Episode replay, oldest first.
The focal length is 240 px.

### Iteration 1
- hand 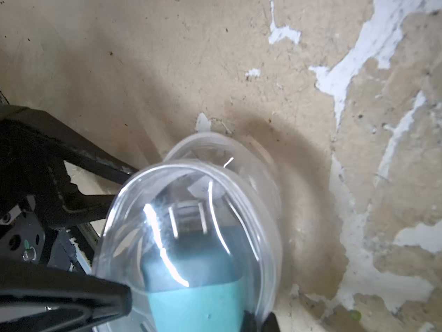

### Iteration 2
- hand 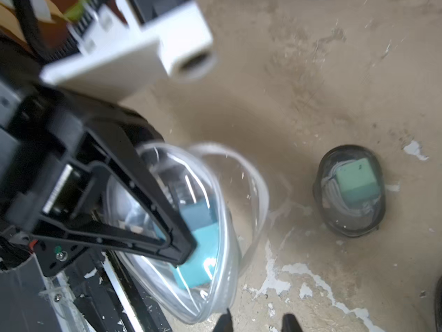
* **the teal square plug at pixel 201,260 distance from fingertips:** 5.7 cm
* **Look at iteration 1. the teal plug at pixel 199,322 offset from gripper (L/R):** 2.3 cm left
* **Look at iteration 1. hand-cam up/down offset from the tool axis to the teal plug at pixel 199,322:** 0.4 cm up
